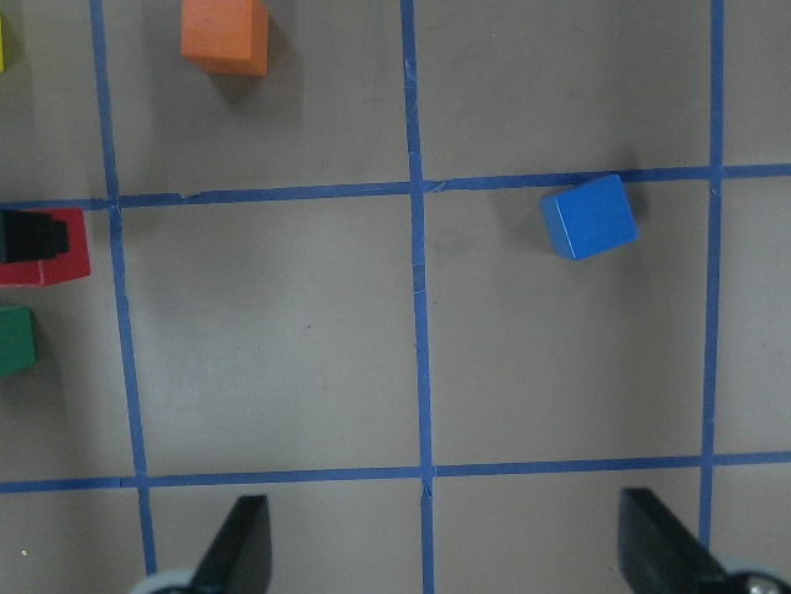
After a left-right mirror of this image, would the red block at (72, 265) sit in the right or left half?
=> right
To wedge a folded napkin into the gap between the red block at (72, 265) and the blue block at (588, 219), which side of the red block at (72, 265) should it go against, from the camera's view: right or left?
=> right
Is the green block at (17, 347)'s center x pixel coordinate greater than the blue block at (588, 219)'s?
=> no
